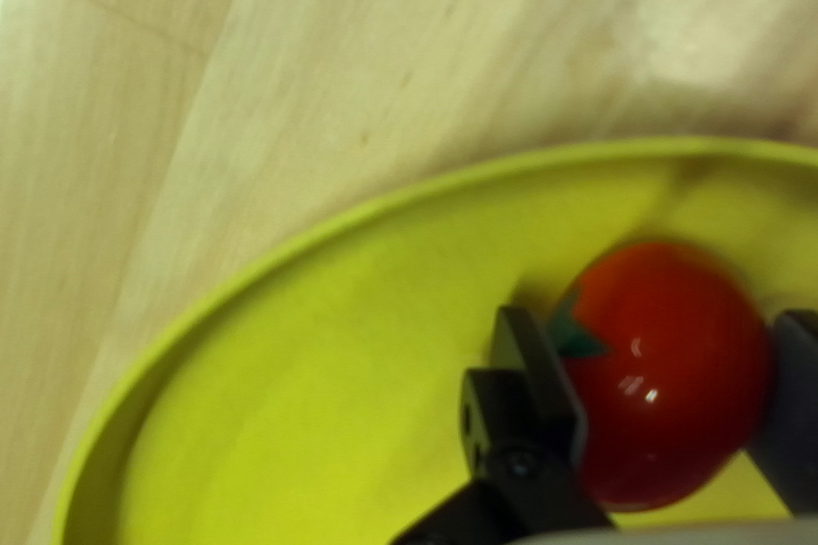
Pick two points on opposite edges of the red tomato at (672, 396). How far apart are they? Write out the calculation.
Actual size ≈ 5.1 cm
Edge pixels: (640, 242), (693, 492)
Size in the image = √((693 − 640)² + (492 − 242)²) = 256 px
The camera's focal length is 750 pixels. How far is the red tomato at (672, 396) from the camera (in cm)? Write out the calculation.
Distance from the camera = focal length × actual size / size in the image = 750 × 5.1 / 256 = 14.9 cm
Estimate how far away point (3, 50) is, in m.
0.14
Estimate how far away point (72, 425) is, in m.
0.18
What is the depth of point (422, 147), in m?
0.15
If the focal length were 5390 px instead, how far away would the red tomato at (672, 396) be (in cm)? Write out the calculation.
Distance from the camera = focal length × actual size / size in the image = 5390 × 5.1 / 256 = 107.4 cm
